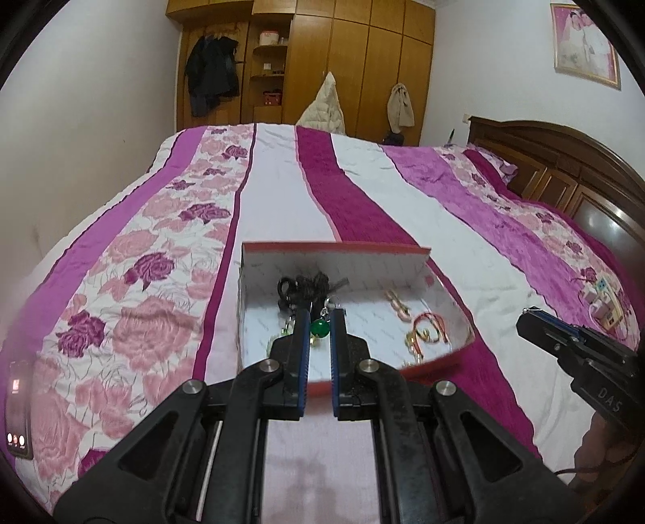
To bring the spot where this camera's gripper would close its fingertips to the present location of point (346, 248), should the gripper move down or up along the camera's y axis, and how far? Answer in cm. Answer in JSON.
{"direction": "up", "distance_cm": 4.5}

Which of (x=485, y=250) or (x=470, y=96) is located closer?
(x=485, y=250)

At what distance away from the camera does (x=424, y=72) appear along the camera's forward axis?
6.686 feet

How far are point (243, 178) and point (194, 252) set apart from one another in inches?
17.71

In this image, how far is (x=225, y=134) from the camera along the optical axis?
1.018 m

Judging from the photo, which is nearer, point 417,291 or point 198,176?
point 417,291

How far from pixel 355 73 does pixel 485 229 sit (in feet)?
7.424

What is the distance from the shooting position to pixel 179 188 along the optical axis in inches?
25.04

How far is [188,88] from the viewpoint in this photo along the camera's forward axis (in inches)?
87.03

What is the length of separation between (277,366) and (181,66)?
349.4 centimetres

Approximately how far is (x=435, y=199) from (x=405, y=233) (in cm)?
37.0

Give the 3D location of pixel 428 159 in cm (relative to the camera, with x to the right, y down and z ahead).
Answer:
(61.2, -54.0, 120.3)

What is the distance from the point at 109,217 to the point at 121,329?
16.34 inches

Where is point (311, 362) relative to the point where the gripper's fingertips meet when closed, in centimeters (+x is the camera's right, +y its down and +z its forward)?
(-0.7, 8.4, 13.0)

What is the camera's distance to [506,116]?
1255 millimetres

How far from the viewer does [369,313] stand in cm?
33.4

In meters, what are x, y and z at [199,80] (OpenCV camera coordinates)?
(-1.375, -2.043, 2.085)

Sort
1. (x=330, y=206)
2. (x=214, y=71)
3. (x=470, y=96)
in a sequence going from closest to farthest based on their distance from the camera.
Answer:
1. (x=330, y=206)
2. (x=470, y=96)
3. (x=214, y=71)

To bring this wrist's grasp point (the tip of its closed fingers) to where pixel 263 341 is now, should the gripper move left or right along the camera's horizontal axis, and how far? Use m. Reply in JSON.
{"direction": "left", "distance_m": 0.064}

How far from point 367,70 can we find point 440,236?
2382 millimetres

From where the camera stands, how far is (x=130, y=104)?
140.7 cm

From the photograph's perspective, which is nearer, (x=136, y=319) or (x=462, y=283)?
(x=136, y=319)

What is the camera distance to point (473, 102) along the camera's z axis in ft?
5.154

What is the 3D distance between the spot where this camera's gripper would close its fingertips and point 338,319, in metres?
0.022

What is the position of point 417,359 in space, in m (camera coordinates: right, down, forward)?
(0.124, 0.129, 0.274)

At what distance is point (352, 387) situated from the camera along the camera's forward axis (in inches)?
2.81

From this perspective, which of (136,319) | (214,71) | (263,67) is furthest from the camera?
(263,67)
